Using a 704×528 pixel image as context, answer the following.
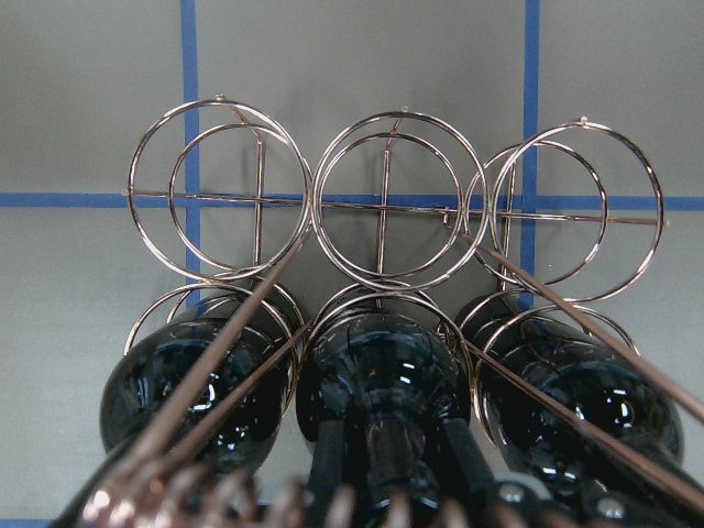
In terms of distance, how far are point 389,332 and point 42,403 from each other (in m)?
0.305

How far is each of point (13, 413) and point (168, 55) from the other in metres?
0.283

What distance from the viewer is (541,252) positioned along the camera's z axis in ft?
1.216

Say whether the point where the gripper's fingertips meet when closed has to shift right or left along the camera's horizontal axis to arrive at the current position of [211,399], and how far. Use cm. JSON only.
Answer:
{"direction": "left", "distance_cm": 6.6}

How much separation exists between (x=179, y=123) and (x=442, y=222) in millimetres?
199

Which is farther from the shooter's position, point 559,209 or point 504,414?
point 559,209

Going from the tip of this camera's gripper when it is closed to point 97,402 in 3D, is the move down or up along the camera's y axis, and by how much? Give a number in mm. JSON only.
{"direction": "down", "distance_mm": 44}

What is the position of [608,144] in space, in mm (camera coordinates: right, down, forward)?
(182, -85, 365)

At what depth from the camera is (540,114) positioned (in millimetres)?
362

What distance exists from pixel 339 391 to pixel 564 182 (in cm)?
25.6

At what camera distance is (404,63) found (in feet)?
1.178

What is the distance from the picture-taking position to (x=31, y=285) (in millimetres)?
368

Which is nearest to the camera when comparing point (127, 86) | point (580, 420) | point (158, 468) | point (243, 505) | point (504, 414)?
point (243, 505)

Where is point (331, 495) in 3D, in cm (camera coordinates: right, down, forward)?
(-0.5, 5.2, 11.4)

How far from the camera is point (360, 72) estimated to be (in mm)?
359

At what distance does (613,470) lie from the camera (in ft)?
0.577

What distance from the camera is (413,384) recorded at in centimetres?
19.0

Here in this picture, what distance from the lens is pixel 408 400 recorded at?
18.1 centimetres

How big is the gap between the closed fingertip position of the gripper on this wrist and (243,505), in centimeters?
6.1

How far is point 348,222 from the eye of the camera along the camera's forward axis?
367 mm

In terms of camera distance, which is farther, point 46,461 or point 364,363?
point 46,461

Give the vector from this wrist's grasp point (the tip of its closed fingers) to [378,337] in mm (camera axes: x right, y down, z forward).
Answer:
(-2, -28, 45)

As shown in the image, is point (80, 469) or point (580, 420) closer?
point (580, 420)

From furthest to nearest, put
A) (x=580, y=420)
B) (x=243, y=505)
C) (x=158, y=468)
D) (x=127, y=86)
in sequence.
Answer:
1. (x=127, y=86)
2. (x=580, y=420)
3. (x=158, y=468)
4. (x=243, y=505)

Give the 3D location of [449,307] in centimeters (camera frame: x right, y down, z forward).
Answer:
(6.9, 3.1, 37.0)

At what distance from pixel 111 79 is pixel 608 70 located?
35.0cm

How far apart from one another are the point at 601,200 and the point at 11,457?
0.471 meters
